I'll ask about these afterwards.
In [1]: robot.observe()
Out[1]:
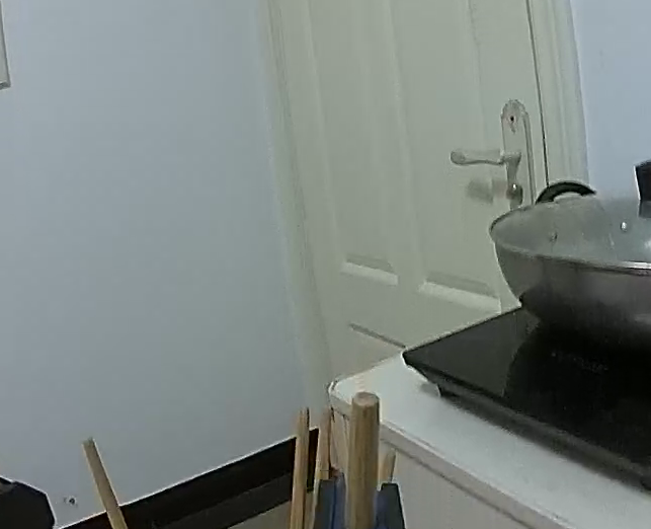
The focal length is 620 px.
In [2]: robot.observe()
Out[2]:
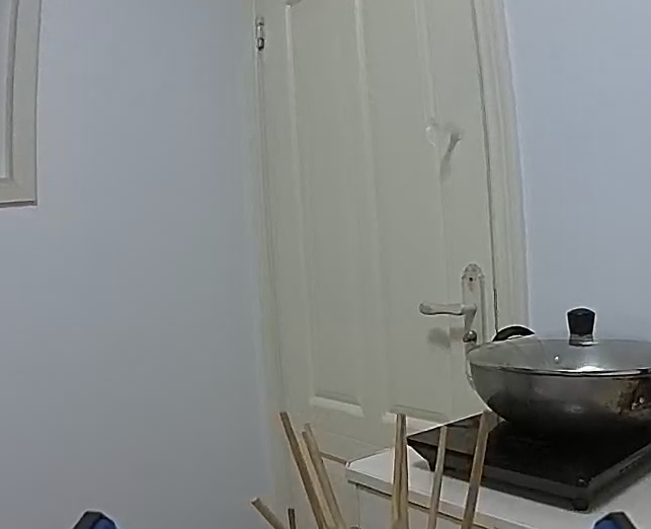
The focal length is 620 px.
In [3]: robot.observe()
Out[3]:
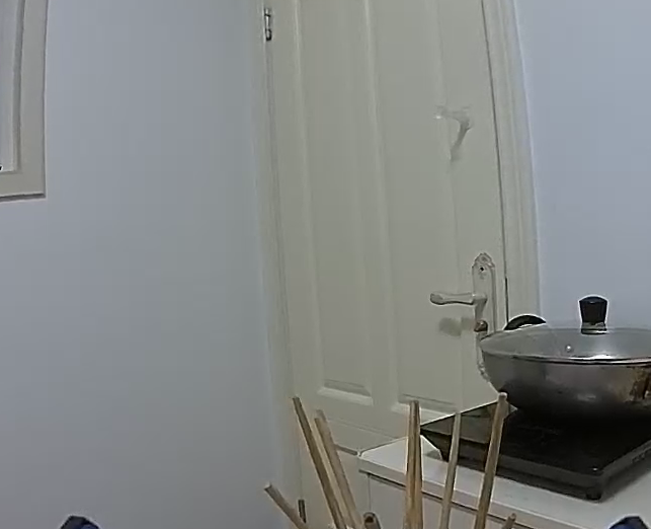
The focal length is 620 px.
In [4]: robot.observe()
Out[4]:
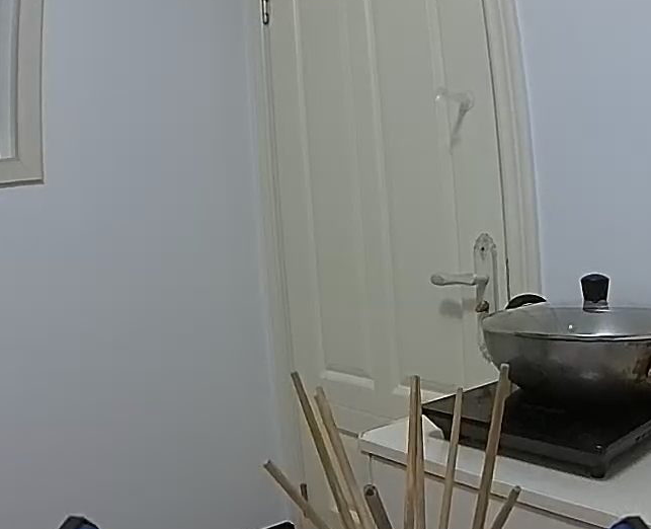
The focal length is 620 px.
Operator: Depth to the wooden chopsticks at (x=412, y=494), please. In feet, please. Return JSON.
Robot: {"result_ft": 1.4}
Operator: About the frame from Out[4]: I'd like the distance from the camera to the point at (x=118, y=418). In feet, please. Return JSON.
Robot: {"result_ft": 5.4}
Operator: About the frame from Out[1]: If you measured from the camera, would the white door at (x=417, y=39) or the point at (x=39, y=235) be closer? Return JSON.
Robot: {"result": "white door at (x=417, y=39)"}
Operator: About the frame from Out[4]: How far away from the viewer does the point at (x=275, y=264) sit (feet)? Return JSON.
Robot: {"result_ft": 6.2}
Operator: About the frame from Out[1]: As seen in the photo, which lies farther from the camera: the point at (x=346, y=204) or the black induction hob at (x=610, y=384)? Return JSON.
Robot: {"result": "point at (x=346, y=204)"}
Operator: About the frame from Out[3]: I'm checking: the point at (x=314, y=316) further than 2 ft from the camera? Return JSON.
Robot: {"result": true}
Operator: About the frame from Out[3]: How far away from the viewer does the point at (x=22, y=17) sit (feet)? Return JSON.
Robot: {"result_ft": 5.1}
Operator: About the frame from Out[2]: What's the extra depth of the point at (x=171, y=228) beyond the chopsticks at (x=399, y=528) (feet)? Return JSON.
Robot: {"result_ft": 4.5}
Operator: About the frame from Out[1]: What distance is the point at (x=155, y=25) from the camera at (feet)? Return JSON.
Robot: {"result_ft": 4.9}
